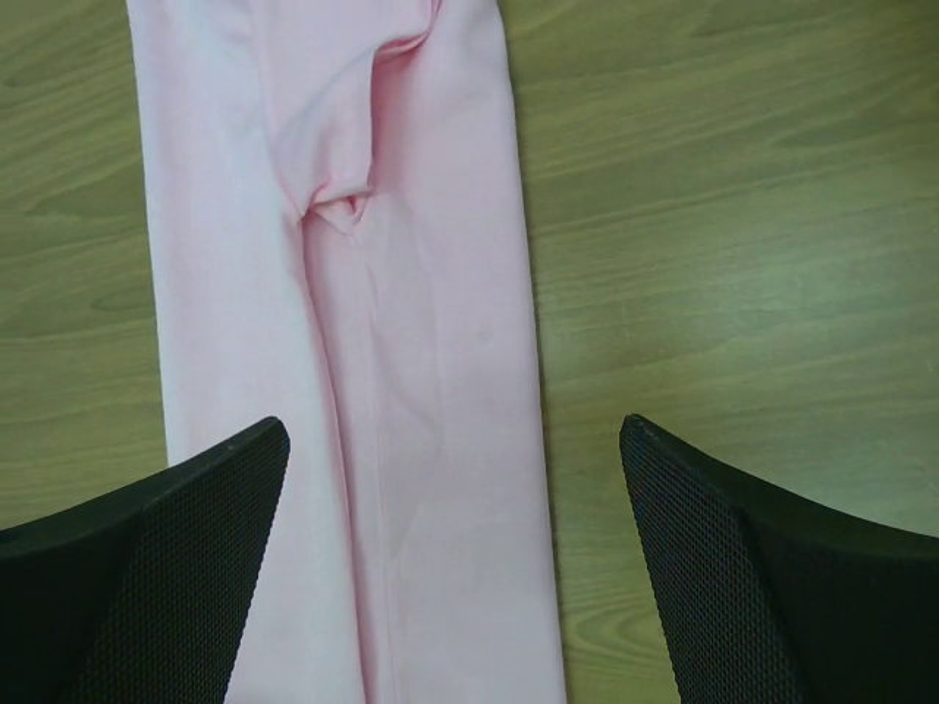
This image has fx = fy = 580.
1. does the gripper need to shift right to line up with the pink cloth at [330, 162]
nope
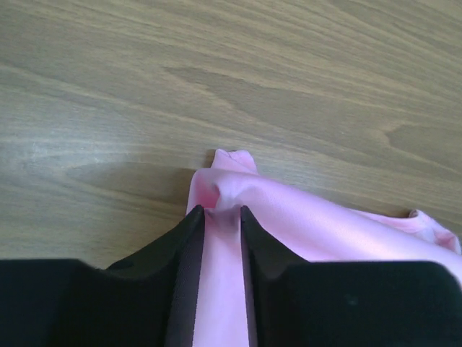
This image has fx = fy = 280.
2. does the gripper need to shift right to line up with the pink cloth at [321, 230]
yep
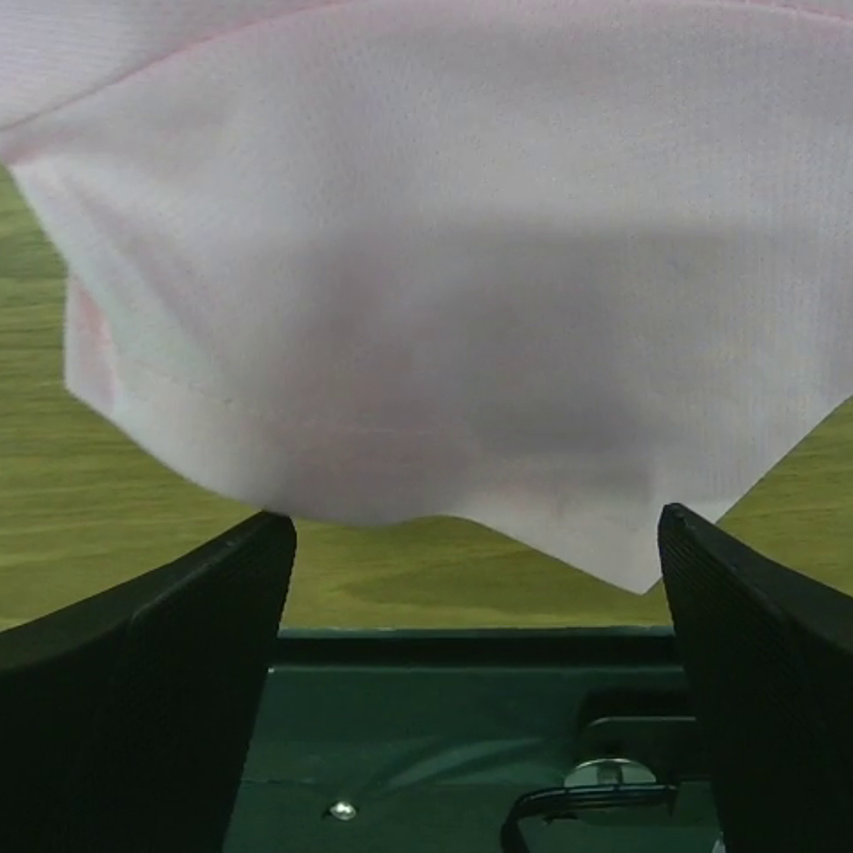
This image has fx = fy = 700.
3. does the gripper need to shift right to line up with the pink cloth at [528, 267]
yep
